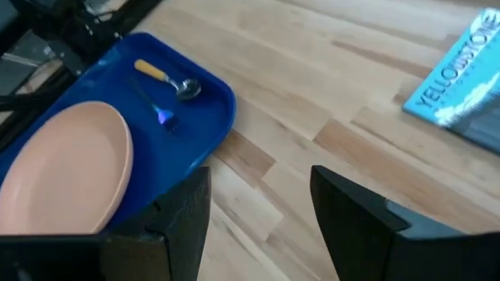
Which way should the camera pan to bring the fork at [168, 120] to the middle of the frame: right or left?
left
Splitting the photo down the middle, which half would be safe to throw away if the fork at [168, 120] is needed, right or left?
right
